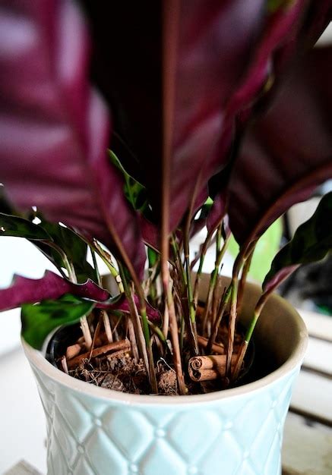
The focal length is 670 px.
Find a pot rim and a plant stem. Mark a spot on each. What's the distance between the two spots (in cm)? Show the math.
Pot rim: at (176, 400), depth: about 34.9 cm
Plant stem: at (141, 331), depth: about 39.9 cm
Gap in the image plane: about 3.5 cm
Depth gap = 39.9 - 34.9 = 5.0 cm
Distance = sqrt(gap in the image plane^2 + depth gap^2) = sqrt(3.5^2 + 5.0^2) = 6.1 cm
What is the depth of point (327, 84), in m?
0.283
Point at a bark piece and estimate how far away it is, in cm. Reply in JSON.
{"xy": [209, 367], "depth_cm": 40.6}
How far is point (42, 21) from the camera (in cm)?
25.3
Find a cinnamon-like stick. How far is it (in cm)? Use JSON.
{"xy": [101, 351], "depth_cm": 43.8}
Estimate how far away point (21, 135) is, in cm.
27.2
